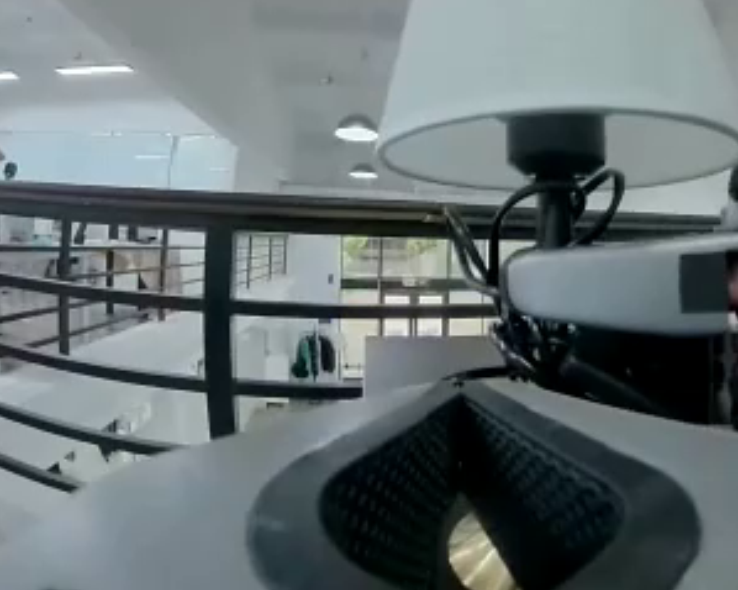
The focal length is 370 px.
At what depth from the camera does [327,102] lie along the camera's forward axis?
6.080 meters

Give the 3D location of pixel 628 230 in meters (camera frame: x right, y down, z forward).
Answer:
(0.646, -0.137, 0.782)

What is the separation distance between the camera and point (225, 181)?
5.495 m

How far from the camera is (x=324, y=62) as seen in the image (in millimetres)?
4862

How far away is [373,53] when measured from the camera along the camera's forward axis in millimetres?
4554

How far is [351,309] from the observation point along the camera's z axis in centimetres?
89.3

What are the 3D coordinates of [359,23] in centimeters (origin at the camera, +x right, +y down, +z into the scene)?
(-26.4, -335.0, 390.8)

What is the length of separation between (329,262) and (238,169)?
3789mm

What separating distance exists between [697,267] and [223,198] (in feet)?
2.721

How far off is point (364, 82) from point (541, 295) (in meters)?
6.210

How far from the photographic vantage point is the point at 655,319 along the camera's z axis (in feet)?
0.335

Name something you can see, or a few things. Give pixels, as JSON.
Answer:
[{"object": "lamp", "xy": [563, 3]}]

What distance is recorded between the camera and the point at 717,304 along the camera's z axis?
89 mm

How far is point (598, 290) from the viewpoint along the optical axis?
0.115 m
